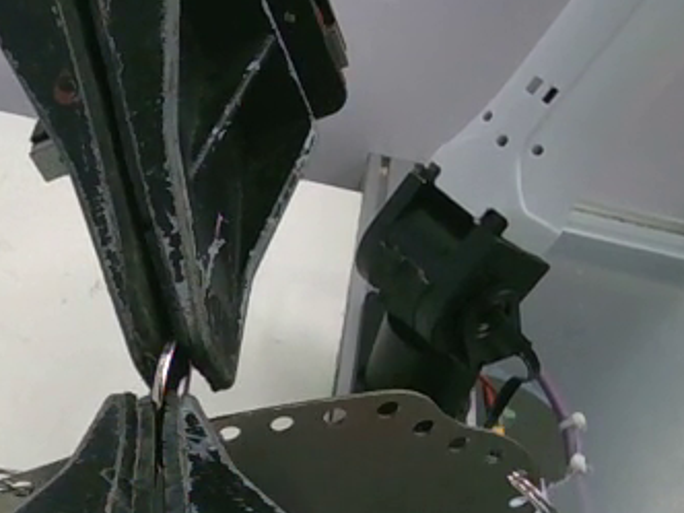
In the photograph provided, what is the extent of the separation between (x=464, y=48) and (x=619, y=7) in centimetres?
32.0

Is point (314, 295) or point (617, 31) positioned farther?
point (314, 295)

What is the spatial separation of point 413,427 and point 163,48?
0.08 meters

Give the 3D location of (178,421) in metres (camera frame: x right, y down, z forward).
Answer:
(-0.023, 0.023, 0.122)

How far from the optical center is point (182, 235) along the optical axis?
0.453 ft

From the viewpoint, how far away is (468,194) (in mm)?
467

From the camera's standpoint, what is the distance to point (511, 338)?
0.48 metres

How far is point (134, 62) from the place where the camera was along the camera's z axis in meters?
0.14

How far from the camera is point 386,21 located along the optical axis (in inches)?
29.59

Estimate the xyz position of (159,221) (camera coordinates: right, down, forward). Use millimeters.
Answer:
(-29, -5, 138)

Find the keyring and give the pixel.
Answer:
[540, 503]

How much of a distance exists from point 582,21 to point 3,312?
358 millimetres

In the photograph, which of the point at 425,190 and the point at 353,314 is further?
the point at 353,314

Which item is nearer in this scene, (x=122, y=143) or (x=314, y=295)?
(x=122, y=143)

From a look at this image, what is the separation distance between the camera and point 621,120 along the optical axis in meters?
0.46

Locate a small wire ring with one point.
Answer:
(163,373)

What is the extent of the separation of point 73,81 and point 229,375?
0.06m

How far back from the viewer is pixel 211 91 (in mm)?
167

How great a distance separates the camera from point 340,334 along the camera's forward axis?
59.8cm
